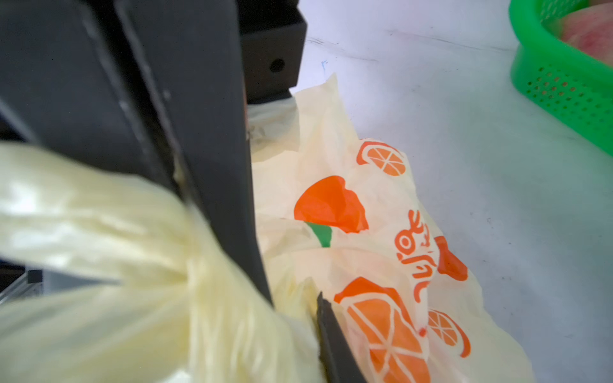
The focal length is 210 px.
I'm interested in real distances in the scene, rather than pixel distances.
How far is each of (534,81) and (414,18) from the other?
0.187 metres

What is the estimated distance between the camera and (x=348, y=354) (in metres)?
0.065

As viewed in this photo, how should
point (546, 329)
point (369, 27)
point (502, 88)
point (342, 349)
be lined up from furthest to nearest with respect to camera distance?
point (369, 27) > point (502, 88) > point (546, 329) > point (342, 349)

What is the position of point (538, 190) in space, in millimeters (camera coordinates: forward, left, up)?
(229, -257, 1)

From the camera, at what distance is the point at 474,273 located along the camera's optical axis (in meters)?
0.231

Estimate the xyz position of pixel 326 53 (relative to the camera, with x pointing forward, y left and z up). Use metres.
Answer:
(0.361, -0.048, 0.217)

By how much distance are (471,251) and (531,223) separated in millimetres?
62

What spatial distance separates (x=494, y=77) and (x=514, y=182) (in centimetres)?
12.6

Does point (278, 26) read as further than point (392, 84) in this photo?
No

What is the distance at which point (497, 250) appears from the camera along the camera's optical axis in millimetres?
229

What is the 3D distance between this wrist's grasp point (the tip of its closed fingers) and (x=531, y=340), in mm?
264

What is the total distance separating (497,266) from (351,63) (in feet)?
1.031

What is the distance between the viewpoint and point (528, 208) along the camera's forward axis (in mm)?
228

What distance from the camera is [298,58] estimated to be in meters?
0.082

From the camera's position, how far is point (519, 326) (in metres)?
0.211

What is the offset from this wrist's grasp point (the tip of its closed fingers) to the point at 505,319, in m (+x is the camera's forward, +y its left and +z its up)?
(0.120, -0.208, -0.070)

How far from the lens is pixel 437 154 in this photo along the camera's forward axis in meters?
0.270

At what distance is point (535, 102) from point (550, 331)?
21.8 cm

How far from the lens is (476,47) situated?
0.926 feet

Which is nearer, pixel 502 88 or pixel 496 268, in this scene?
pixel 496 268

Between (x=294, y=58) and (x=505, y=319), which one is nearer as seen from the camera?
(x=294, y=58)

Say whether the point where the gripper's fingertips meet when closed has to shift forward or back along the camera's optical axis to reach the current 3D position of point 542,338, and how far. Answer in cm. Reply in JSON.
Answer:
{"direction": "forward", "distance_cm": 10.9}

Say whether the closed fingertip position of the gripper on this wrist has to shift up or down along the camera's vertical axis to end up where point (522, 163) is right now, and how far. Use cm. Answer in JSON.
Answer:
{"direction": "up", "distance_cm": 8.0}

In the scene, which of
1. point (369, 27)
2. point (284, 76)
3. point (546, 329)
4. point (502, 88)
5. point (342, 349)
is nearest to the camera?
point (342, 349)

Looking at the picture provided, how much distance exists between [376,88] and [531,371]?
33.3 cm

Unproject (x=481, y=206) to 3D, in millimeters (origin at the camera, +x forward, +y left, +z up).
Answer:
(242, -208, -17)

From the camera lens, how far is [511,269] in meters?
0.222
